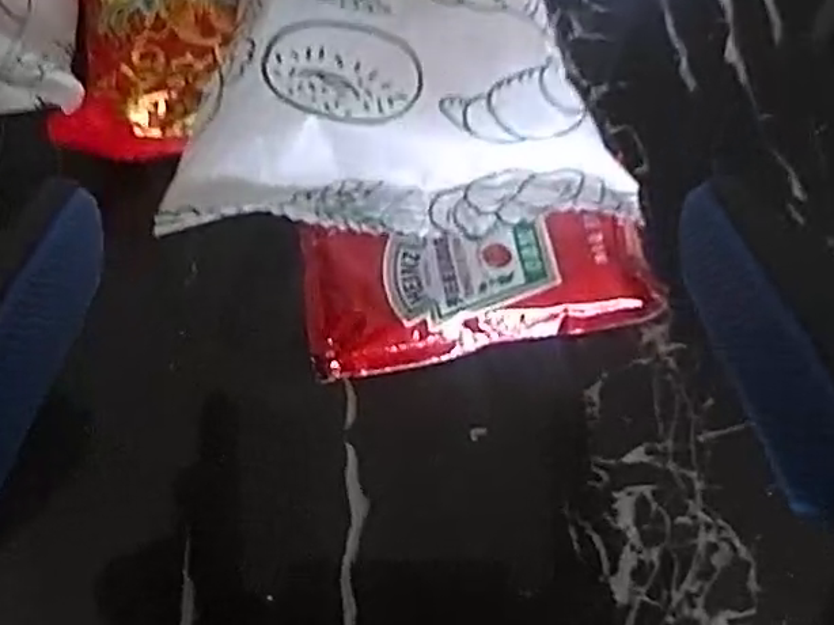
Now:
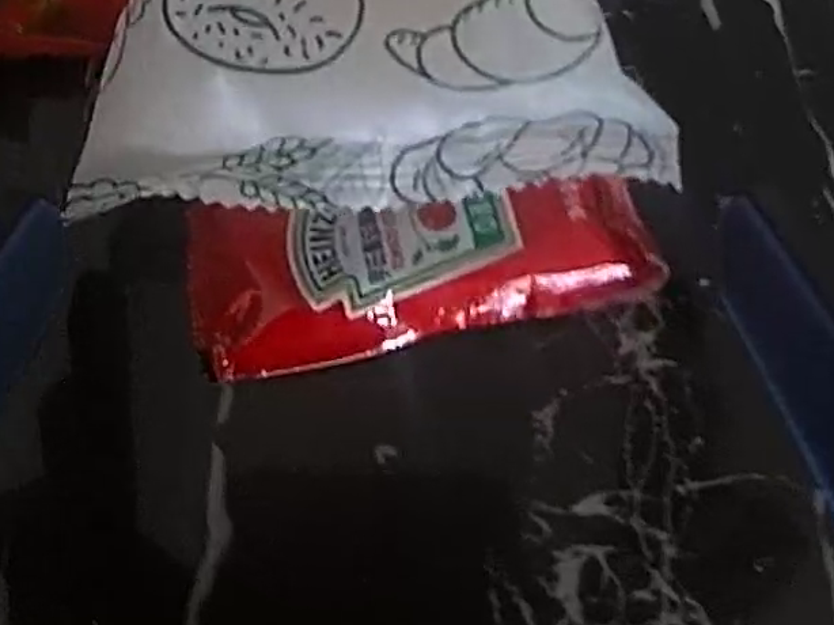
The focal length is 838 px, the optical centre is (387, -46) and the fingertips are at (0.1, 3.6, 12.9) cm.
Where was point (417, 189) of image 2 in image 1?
[450, 222]
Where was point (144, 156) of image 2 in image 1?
[238, 185]
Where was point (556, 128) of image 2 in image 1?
[551, 180]
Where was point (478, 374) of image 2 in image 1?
[532, 369]
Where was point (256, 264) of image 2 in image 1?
[358, 294]
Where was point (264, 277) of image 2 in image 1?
[364, 298]
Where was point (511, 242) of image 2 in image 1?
[552, 278]
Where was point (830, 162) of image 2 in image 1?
[792, 182]
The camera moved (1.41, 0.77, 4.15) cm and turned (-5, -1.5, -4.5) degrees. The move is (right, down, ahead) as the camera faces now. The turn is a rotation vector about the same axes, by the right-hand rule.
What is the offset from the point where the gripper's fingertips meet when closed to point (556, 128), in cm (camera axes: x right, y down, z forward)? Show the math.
Match in image 1: (551, 180)
Lens distortion: too large to triangulate
Depth by eye ≈ 11.0 cm
Right of the camera = (x - centre x) * depth / focal length = (556 - 387) * 11.0 / 838 = 2.2 cm
Down from the camera = (y - centre y) * depth / focal length = (128 - (-46)) * 11.0 / 838 = 2.3 cm
From the fingertips = (right, down, depth) - fingertips = (2.2, 2.3, 11.0) - (0.1, 3.6, 12.9) = (2.1, -1.3, -1.9) cm
Between the fingers? maybe
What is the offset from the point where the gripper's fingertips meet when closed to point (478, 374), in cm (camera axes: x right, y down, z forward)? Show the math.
Match in image 1: (532, 369)
Lens distortion: too large to triangulate
Depth by eye ≈ 11.3 cm
Right of the camera ≈ 1.4 cm
Down from the camera ≈ 6.2 cm
From the fingertips = (right, down, depth) - fingertips = (1.4, 6.2, 11.3) - (0.1, 3.6, 12.9) = (1.3, 2.6, -1.6) cm
Between the fingers? no
